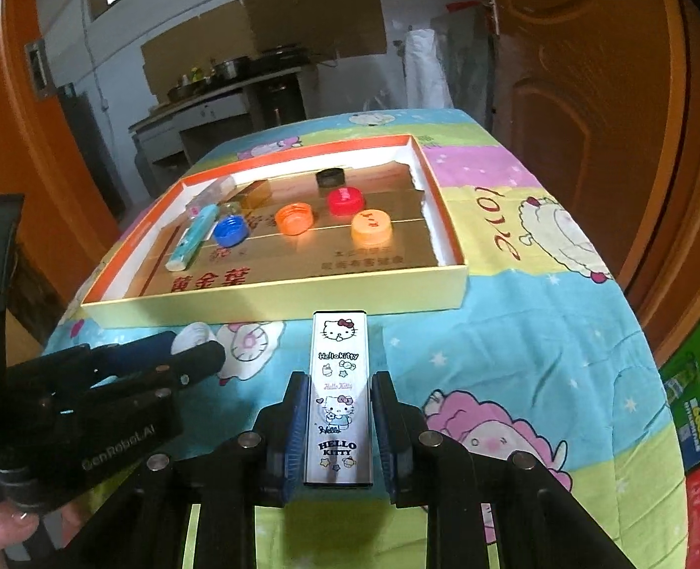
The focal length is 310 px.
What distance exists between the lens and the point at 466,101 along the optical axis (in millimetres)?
1377

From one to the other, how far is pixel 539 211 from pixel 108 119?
312.1cm

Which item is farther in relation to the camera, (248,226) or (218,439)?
(248,226)

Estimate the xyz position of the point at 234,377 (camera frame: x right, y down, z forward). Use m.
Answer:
(-0.066, 0.053, 0.162)

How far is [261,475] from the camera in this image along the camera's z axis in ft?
0.218

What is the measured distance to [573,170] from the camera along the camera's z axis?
0.524m

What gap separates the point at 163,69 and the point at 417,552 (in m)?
2.764

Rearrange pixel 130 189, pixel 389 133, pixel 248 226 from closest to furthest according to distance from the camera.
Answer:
pixel 248 226
pixel 389 133
pixel 130 189

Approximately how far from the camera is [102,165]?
1.998 metres

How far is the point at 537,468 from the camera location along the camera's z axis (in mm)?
59

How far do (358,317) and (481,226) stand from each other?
0.148 m

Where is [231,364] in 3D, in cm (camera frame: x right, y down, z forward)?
(-7.1, 4.7, 16.9)

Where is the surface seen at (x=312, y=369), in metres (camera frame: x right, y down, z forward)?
(-0.015, 0.035, 0.122)

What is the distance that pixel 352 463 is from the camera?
0.315 feet

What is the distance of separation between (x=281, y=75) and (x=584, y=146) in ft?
5.237

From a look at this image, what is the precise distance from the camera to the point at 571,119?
47.3cm

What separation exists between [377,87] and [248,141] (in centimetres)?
169.5

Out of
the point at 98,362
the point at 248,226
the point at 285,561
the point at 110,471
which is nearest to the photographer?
the point at 110,471

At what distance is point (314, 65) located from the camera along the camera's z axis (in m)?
1.634

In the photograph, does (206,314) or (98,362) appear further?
(206,314)

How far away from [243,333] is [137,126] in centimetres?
213.7

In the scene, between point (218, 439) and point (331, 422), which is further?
point (218, 439)

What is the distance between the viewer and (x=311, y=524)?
10.1cm
